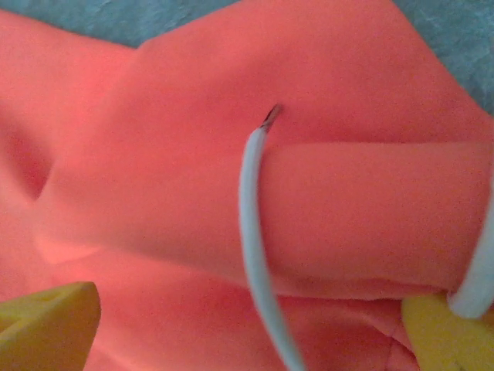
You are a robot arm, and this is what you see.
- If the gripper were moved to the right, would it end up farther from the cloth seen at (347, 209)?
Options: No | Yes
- No
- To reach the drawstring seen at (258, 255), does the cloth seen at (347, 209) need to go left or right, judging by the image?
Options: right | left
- left
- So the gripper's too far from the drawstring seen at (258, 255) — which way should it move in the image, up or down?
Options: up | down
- up
